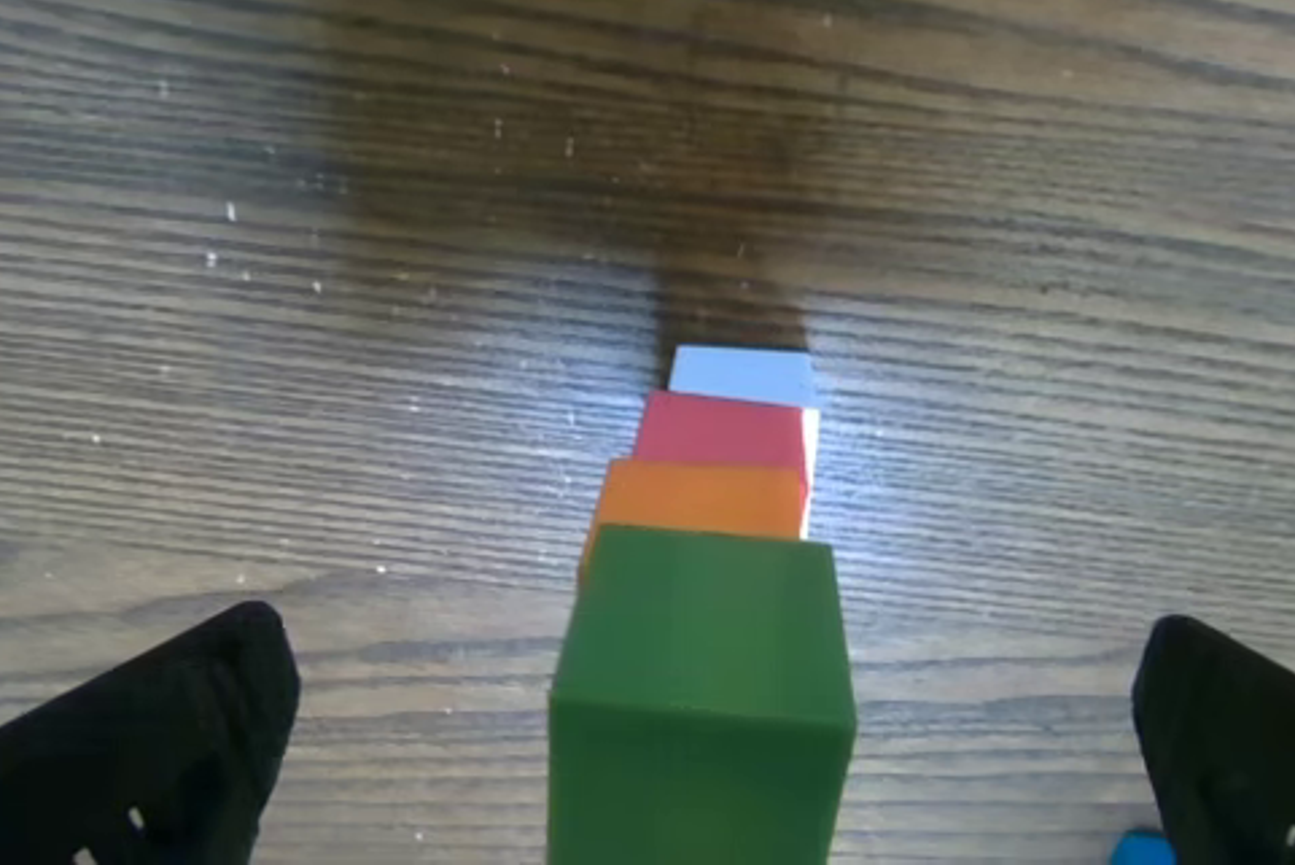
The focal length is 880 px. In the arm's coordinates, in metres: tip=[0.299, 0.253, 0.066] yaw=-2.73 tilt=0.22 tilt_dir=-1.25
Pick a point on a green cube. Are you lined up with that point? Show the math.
Green cube: at (704, 691)
Where the gripper would land: (718, 650)
Gap right in the image ≈ 0.000 m
Gap up in the image ≈ 0.011 m, ignoring height (the point only appears below the landing spot because of the viewpoint)
Image right, in the arm's axes = (cos(yaw), sin(yaw)) = (cos(-2.73), sin(-2.73)) = (-0.916, -0.400)
Image up, in the arm's axes = (-sin(yaw), cos(yaw)) = (0.400, -0.916)
Move = gap right × image right + gap up × image up = 0.000 × (-0.916, -0.400) + 0.011 × (0.400, -0.916) = (0.004, -0.010) m
Target = tip + move = (0.299, 0.253) + (0.004, -0.010) = (0.303, 0.243) m
Distance to move = √(0.004² + (-0.010)²) = 0.011 m
Lined up (within 0.02 m)? 0.011 < 0.02, so yes
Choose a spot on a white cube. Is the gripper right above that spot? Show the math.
White cube: at (741, 375)
Where the gripper would land: (718, 650)
Gap right in the image ≈ 0.001 m
Gap up in the image ≈ 0.005 m
Image right, in the arm's axes = (cos(yaw), sin(yaw)) = (cos(-2.73), sin(-2.73)) = (-0.916, -0.400)
Image up, in the arm's axes = (-sin(yaw), cos(yaw)) = (0.400, -0.916)
Move = gap right × image right + gap up × image up = 0.001 × (-0.916, -0.400) + 0.005 × (0.400, -0.916) = (0.001, -0.005) m
Target = tip + move = (0.299, 0.253) + (0.001, -0.005) = (0.300, 0.248) m
Distance to move = √(0.001² + (-0.005)²) = 0.005 m
Lined up (within 0.02 m)? 0.005 < 0.02, so yes
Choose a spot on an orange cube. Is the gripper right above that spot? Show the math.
Orange cube: at (704, 499)
Where the gripper would land: (718, 650)
Gap right in the image ≈ -0.002 m
Gap up in the image ≈ 0.007 m
Image right, in the arm's axes = (cos(yaw), sin(yaw)) = (cos(-2.73), sin(-2.73)) = (-0.916, -0.400)
Image up, in the arm's axes = (-sin(yaw), cos(yaw)) = (0.400, -0.916)
Move = gap right × image right + gap up × image up = -0.002 × (-0.916, -0.400) + 0.007 × (0.400, -0.916) = (0.005, -0.006) m
Target = tip + move = (0.299, 0.253) + (0.005, -0.006) = (0.304, 0.247) m
Distance to move = √(0.005² + (-0.006)²) = 0.008 m
Lined up (within 0.02 m)? 0.008 < 0.02, so yes
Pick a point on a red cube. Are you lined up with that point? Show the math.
Red cube: at (728, 429)
Where the gripper would land: (718, 650)
Gap right in the image ≈ 0.000 m
Gap up in the image ≈ 0.008 m
Image right, in the arm's axes = (cos(yaw), sin(yaw)) = (cos(-2.73), sin(-2.73)) = (-0.916, -0.400)
Image up, in the arm's axes = (-sin(yaw), cos(yaw)) = (0.400, -0.916)
Move = gap right × image right + gap up × image up = 0.000 × (-0.916, -0.400) + 0.008 × (0.400, -0.916) = (0.003, -0.007) m
Target = tip + move = (0.299, 0.253) + (0.003, -0.007) = (0.302, 0.246) m
Distance to move = √(0.003² + (-0.007)²) = 0.008 m
Lined up (within 0.02 m)? 0.008 < 0.02, so yes
